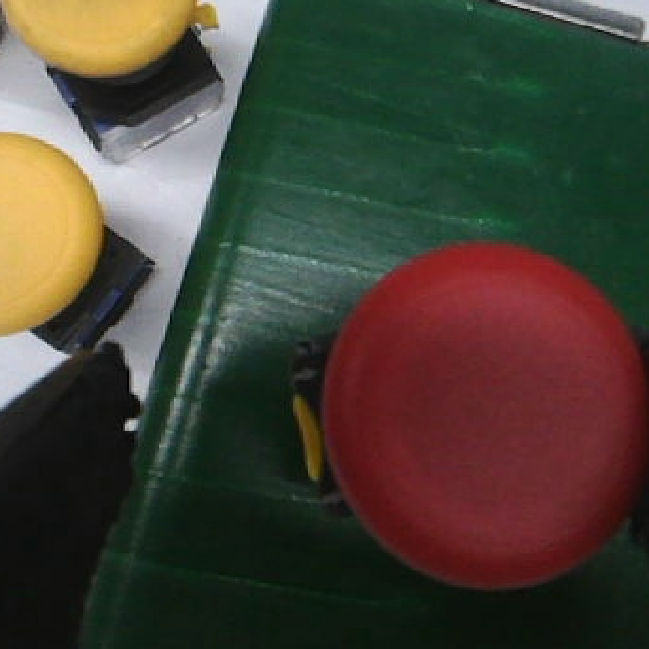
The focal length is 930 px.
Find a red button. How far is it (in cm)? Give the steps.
Position in the image: (487, 386)
Endpoints: (487, 245), (487, 587)
Span in the image = 587 - 245 = 342 px
Actual span: about 3.9 cm
Depth = focal length * actual span / span in the image = 930 * 3.9 / 342 = 10.6 cm
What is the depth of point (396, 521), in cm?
10.1
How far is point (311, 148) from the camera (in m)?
0.187
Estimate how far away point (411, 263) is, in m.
0.113
